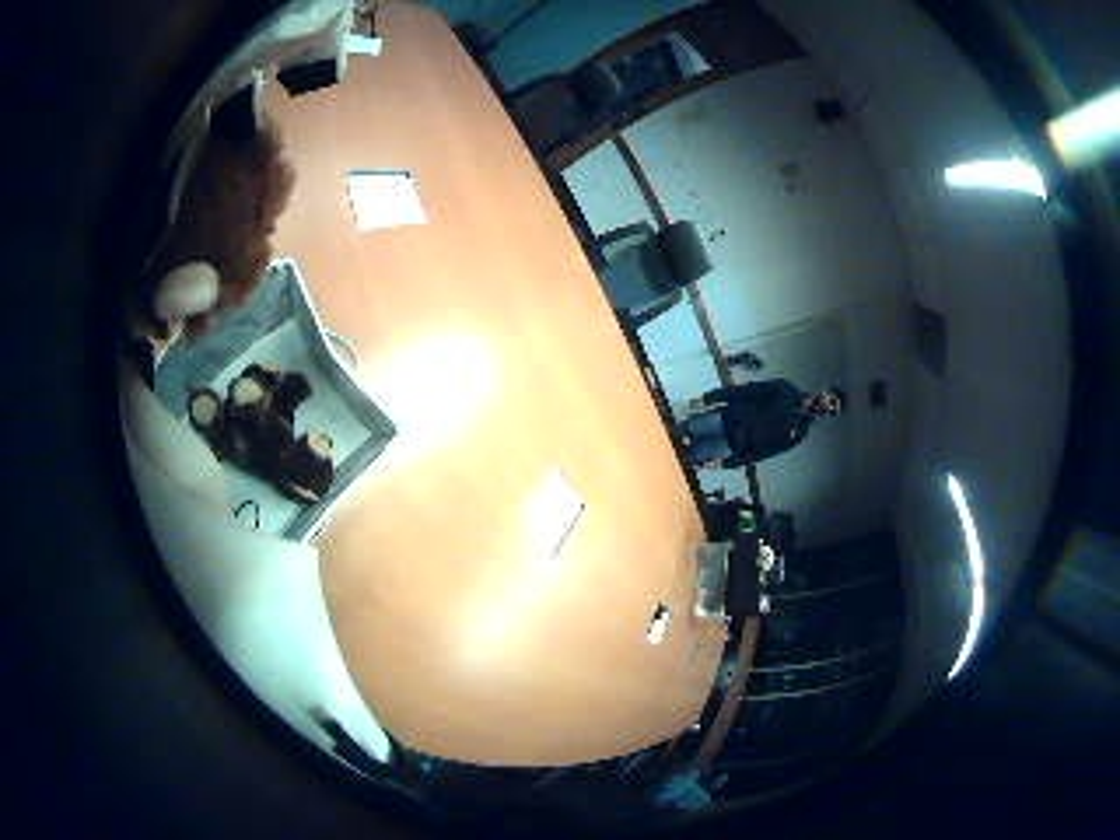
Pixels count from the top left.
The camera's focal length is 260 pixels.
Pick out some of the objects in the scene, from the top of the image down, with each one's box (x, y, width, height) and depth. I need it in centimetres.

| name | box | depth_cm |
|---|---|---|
| white paper sheet | [346, 172, 81, 59] | 39.4 |
| black office chair | [598, 220, 112, 106] | 121.5 |

